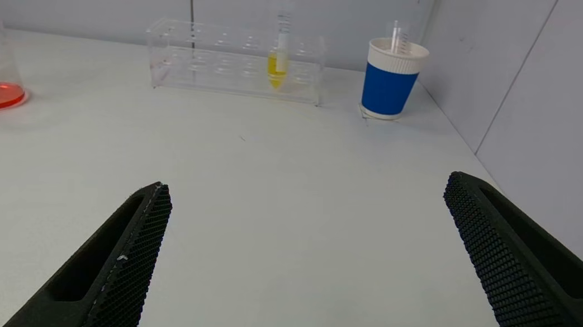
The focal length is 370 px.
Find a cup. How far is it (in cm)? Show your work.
Location: (392, 67)
Opposite edges: (389, 119), (398, 53)
Apparent span = √((398 - 389)² + (119 - 53)²) = 67 px
Real span ≈ 8.9 cm
Distance from the camera = focal length · real span / apparent span = 370 · 8.9 / 67 = 49.1 cm
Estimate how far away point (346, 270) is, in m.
0.28
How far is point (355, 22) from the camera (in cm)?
62.5
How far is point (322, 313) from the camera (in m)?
0.25
